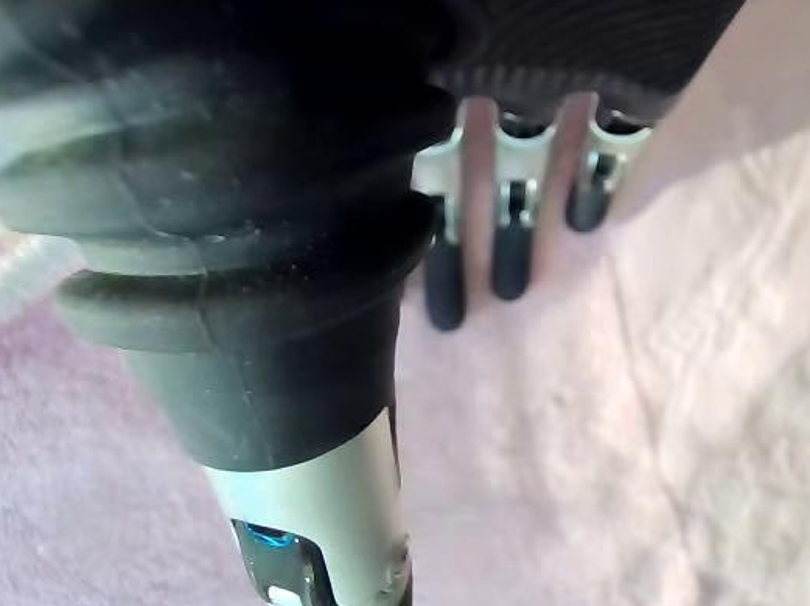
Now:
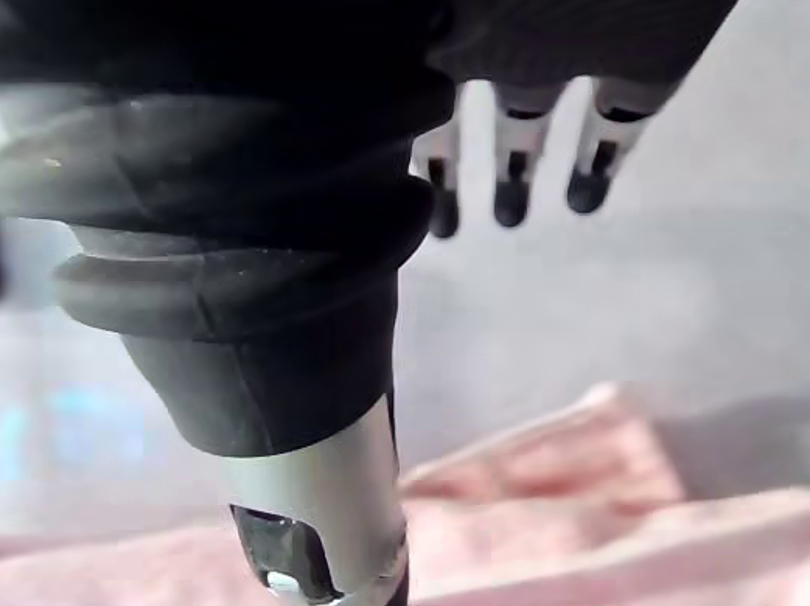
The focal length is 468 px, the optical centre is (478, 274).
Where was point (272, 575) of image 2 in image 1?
on the gripper
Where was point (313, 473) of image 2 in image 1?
on the gripper
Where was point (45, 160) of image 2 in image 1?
moved
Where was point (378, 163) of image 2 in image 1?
on the gripper
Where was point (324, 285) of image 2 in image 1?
on the gripper
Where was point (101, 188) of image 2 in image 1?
on the gripper
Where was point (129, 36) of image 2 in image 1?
on the gripper
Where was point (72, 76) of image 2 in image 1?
on the gripper
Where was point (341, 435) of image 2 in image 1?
on the gripper
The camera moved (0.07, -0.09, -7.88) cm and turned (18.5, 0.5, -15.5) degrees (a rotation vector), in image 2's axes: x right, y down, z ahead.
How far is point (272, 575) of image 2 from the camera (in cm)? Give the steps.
Match in image 1: it moves with the camera, so can't triangulate
Depth by eye ≈ 8.3 cm
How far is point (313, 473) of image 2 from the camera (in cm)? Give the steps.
Match in image 1: it moves with the camera, so can't triangulate
Depth by eye ≈ 7.3 cm
